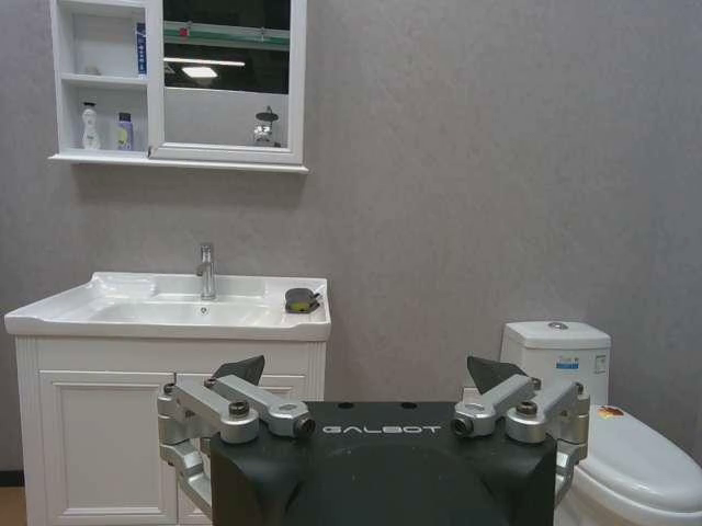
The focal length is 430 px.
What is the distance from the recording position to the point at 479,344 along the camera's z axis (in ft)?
5.39

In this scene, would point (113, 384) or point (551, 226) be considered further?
point (551, 226)

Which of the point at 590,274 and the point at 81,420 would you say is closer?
the point at 81,420

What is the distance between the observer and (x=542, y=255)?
1.60m

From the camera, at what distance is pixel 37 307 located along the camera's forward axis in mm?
1118

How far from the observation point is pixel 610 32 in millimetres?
1492

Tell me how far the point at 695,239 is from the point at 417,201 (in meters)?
1.10

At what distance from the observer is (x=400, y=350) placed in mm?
1627

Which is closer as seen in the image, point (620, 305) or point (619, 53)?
point (619, 53)

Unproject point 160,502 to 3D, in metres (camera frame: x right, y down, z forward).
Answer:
(-0.501, 0.642, 1.151)

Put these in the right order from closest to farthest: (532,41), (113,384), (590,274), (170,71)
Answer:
1. (113,384)
2. (170,71)
3. (532,41)
4. (590,274)

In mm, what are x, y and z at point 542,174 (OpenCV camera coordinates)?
(723, -337, 1557)

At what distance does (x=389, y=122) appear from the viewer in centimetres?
149.1

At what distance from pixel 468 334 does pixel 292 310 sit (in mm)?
716

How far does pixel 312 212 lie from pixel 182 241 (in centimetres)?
46.6

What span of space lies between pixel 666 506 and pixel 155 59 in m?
1.83

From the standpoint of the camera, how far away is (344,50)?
1.44 meters

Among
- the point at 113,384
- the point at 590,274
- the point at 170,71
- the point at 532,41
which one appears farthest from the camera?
the point at 590,274

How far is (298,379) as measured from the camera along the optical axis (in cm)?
111.5

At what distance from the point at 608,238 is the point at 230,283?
4.646 feet

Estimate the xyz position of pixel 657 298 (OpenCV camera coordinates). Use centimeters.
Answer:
(122.5, 12.6, 165.7)

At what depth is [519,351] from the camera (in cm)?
150.5

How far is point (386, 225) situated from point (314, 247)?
0.27 metres
